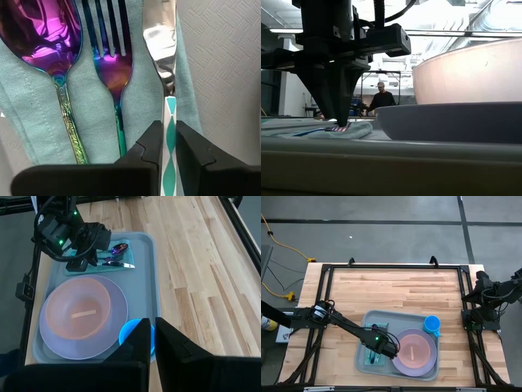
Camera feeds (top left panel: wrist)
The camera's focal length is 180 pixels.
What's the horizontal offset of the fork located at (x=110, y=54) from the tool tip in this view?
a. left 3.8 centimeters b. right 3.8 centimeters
a
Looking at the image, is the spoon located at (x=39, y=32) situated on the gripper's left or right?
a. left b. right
a
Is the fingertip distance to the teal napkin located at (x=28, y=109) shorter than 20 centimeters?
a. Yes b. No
a
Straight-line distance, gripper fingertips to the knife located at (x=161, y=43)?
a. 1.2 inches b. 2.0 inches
b
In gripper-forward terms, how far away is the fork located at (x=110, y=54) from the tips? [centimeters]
1.6 centimeters.
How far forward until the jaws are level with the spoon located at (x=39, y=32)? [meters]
0.012 meters.
